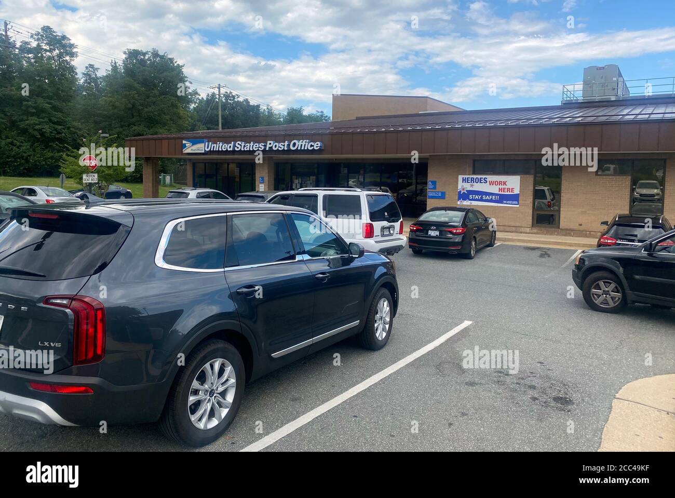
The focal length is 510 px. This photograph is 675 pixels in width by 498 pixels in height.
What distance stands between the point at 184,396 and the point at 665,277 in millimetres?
7132

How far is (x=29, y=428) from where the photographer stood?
13.4 feet

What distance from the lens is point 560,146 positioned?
17.6 m

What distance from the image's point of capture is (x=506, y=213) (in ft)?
65.8

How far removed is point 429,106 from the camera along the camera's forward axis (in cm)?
3803

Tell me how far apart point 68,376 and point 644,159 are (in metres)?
19.1

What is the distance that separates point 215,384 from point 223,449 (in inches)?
18.8

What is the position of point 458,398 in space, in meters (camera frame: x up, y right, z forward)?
(-1.42, 1.15, 4.87)

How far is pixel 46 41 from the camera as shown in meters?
64.9

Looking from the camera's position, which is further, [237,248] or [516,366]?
[516,366]

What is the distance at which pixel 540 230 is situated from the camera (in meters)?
19.5

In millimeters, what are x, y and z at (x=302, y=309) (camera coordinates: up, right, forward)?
(-563, -327, 4793)

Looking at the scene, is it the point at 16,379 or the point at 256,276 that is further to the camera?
the point at 256,276

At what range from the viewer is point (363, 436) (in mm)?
4055

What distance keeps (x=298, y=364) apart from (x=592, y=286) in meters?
5.47

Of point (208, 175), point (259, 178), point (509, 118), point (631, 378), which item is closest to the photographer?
point (631, 378)

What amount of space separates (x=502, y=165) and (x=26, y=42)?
2571 inches

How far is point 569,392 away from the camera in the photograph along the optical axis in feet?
16.7

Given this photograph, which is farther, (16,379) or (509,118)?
(509,118)

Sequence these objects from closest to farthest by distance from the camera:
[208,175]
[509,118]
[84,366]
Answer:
[84,366], [509,118], [208,175]

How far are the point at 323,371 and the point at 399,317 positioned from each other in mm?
2641

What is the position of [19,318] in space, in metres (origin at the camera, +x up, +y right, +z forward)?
(-0.45, -2.05, 3.31)

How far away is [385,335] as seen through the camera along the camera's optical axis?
6.43 metres
